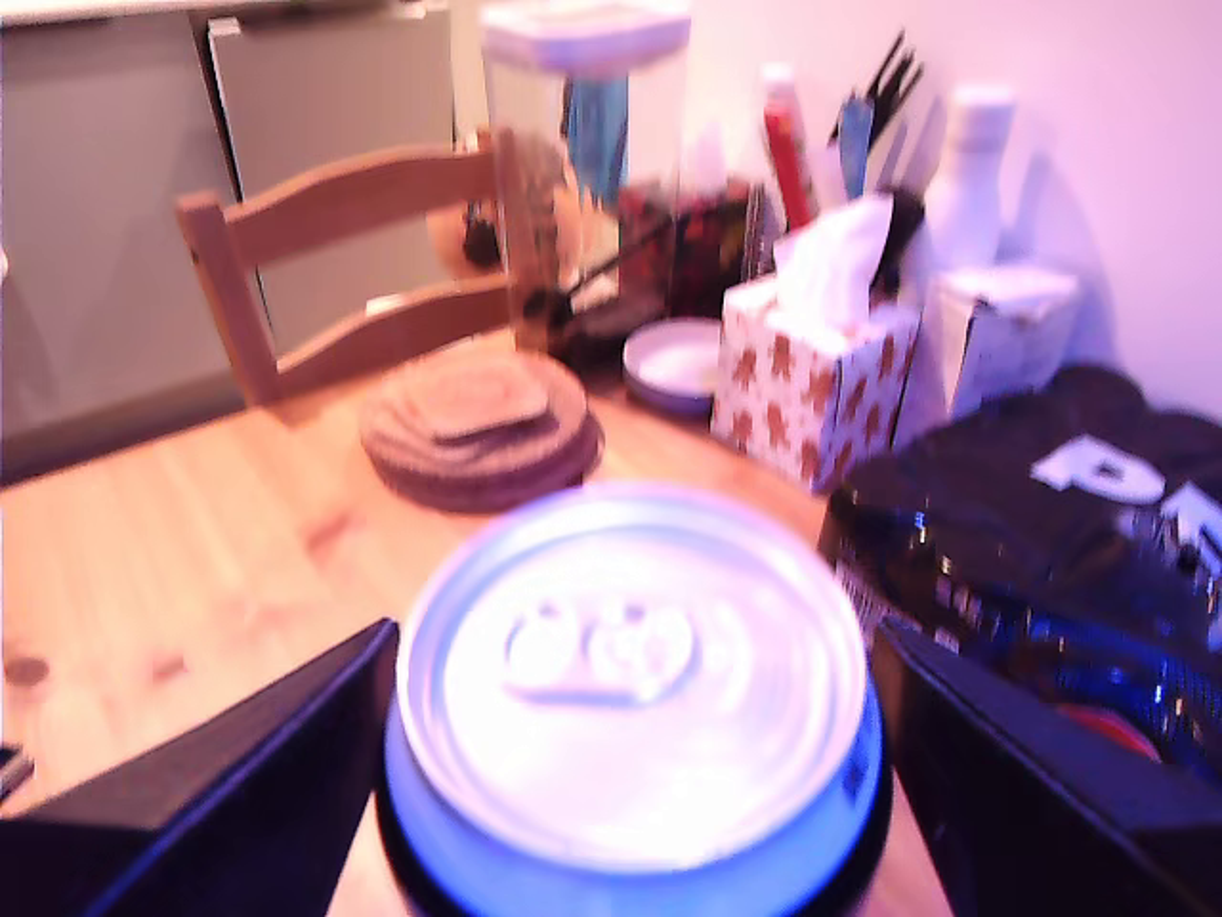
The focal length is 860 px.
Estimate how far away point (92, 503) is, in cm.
65.0
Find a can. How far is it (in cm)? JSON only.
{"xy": [634, 726], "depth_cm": 9.7}
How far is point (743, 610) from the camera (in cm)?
11.0
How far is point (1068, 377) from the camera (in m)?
0.58
